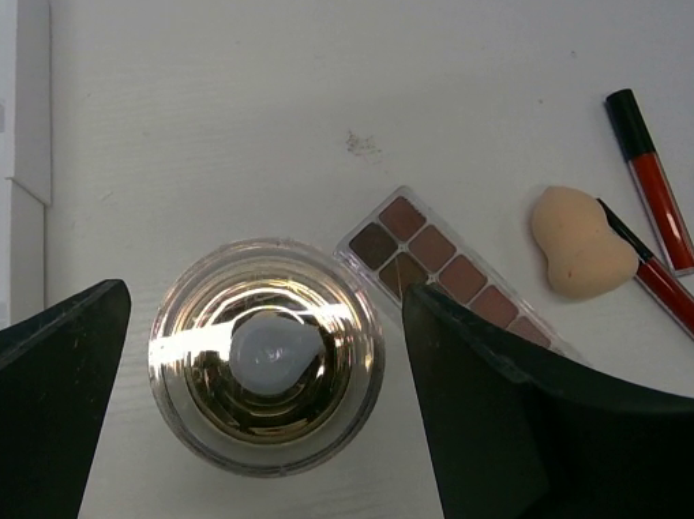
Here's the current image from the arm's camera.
[request] Quick one: tapping the long brown palette to move it nearer the amber bottle located at (x=266, y=353). right or left side, as seen in the image?
A: right
B: left
[reply] A
[request] Wiping the photo from its left edge toward its right edge, which gets reached sooner, the amber bottle located at (x=266, y=353) or the long brown palette?
A: the amber bottle
B: the long brown palette
[reply] A
[request] Rebuilding this photo as paper cutout layers, should the amber bottle located at (x=266, y=353) be placed behind the long brown palette?
A: yes
B: no
[reply] B
[request] Hit the white tray located at (x=29, y=102) from its left side, as seen in the image: would it move toward the picture's middle?
A: no
B: yes
[reply] B
[request] In 'the amber bottle located at (x=266, y=353) is ___ the camera than the long brown palette', which phrase, closer to or farther from, would make the sentence wrong?
A: farther from
B: closer to
[reply] A
